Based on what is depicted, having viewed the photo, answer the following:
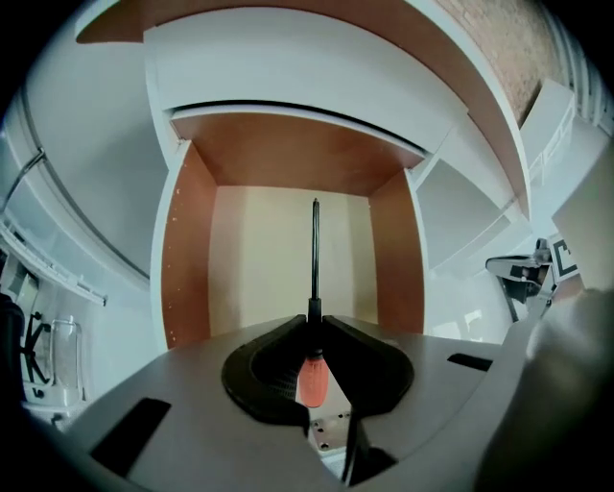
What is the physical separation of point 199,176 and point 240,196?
74mm

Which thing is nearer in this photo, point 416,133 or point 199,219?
point 416,133

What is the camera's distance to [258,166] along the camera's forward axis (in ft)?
0.569

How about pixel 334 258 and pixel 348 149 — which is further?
pixel 334 258

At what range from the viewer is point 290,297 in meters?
0.203

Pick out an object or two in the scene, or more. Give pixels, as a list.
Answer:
- screwdriver [314, 270]

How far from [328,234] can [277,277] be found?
102 millimetres

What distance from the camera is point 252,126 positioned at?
4.39 inches

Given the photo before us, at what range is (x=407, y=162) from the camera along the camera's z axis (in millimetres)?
160

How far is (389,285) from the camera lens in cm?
20.8

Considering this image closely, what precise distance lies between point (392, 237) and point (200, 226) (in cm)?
26.7

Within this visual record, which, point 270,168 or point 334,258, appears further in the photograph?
point 334,258

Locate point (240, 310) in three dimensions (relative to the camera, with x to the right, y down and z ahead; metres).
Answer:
(-0.103, 0.094, 0.183)

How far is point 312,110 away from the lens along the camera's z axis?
0.345ft

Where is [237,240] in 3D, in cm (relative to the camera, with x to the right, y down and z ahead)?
(-11.1, -0.5, 19.9)

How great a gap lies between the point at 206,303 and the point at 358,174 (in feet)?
0.929

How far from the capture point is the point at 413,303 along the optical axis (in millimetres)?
163

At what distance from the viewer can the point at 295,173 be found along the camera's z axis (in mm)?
193
